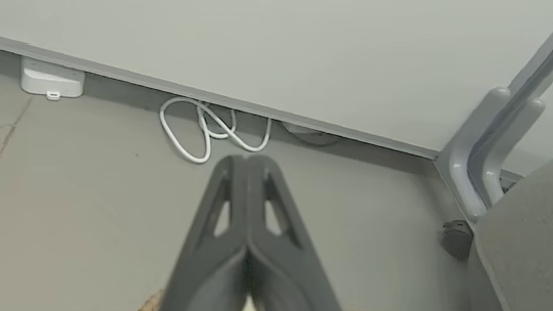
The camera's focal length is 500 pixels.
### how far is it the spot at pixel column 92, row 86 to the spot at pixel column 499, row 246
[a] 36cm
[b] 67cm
b

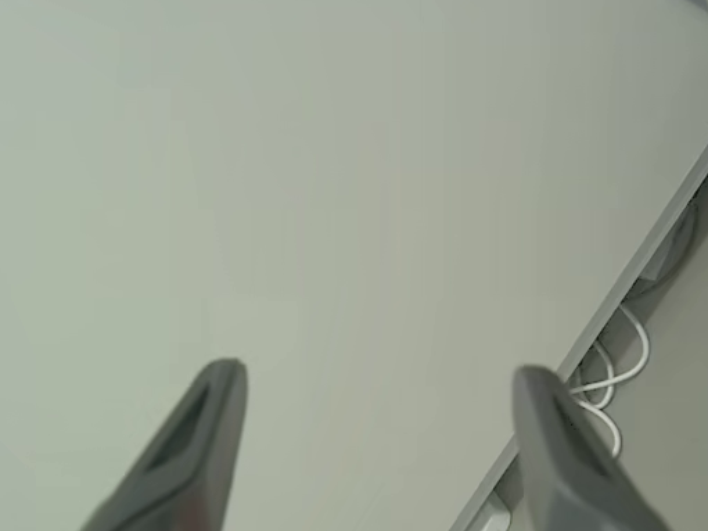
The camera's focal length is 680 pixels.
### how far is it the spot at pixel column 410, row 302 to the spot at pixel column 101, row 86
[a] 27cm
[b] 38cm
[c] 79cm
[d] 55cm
b

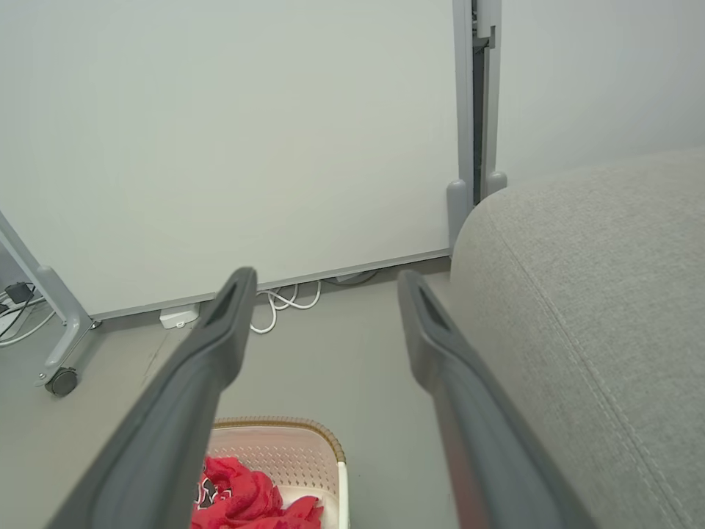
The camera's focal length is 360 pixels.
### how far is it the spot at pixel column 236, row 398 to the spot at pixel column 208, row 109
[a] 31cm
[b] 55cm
b

